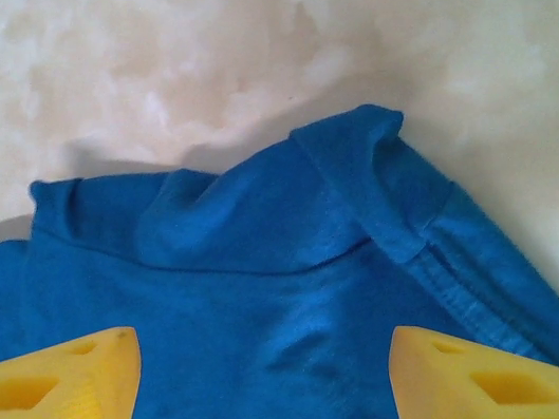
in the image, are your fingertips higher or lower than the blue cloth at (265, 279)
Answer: lower
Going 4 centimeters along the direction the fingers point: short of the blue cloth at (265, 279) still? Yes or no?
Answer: yes
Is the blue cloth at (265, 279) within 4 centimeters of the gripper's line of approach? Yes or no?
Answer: yes
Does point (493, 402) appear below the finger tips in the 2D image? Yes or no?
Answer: yes
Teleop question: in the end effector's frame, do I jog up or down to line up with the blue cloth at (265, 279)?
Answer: down
